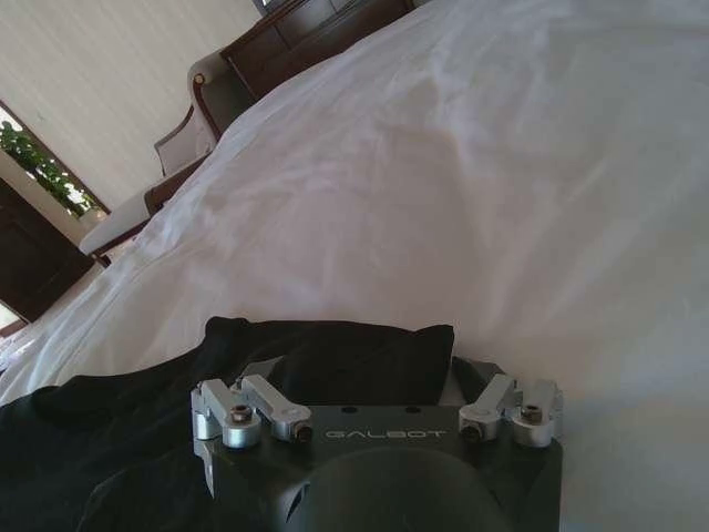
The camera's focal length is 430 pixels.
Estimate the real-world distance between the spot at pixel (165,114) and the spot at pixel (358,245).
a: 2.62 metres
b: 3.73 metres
b: 3.73 metres
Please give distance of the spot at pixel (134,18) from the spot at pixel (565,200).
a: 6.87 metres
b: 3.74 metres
b: 3.74 metres
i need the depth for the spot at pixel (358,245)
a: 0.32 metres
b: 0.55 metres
a: 0.32 metres
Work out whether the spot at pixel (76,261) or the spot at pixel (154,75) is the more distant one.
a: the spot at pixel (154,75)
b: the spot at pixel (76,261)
b: the spot at pixel (76,261)
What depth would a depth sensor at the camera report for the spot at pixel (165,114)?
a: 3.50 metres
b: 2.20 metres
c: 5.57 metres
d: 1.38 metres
a: 3.50 metres
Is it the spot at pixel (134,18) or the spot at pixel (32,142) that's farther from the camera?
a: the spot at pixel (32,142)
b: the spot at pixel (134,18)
a: the spot at pixel (32,142)
